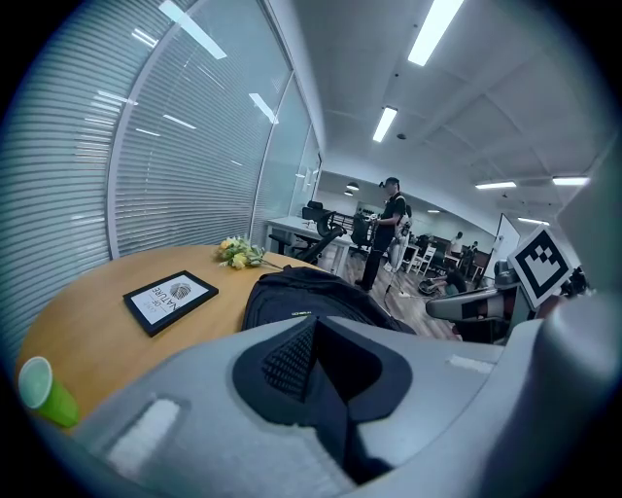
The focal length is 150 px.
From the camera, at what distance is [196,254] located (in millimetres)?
519

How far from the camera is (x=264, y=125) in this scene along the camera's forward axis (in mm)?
1013

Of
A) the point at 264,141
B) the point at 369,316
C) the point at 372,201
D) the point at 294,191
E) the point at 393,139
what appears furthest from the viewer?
the point at 372,201

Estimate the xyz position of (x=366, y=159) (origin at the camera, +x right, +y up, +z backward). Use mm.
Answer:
(1440, 2304, -3458)

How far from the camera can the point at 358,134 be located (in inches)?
119.94

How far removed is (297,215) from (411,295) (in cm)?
264.6

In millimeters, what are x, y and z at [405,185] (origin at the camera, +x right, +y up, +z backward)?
(2512, 1628, -3427)

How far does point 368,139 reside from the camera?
124.49 inches

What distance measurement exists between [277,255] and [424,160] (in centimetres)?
451.0

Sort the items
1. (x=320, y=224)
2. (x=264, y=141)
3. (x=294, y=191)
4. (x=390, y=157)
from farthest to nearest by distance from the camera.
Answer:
1. (x=390, y=157)
2. (x=294, y=191)
3. (x=264, y=141)
4. (x=320, y=224)

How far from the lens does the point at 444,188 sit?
10.165 ft

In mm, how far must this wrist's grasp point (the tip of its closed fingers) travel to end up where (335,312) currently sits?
276

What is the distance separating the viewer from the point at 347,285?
1.350ft

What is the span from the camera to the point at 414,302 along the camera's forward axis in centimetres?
200.2

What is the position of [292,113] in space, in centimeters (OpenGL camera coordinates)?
(-23.7, 151.5, -133.8)

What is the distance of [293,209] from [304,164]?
0.847m

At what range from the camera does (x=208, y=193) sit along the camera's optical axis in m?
0.756

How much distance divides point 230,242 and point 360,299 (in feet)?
1.647

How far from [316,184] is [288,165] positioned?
2323mm

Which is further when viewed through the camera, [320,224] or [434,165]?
[434,165]

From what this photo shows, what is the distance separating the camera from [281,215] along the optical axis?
207.3 centimetres

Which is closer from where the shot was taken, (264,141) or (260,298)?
(260,298)

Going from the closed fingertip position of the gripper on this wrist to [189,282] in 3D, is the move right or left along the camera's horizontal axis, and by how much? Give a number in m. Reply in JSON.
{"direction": "left", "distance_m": 0.358}

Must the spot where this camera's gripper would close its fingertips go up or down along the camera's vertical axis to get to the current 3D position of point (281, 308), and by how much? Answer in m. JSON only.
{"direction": "down", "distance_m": 0.094}

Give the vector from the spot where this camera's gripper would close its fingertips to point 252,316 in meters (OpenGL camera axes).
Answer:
(-0.122, -0.081, -0.140)

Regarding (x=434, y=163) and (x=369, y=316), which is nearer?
(x=369, y=316)

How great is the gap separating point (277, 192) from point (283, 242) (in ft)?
2.304
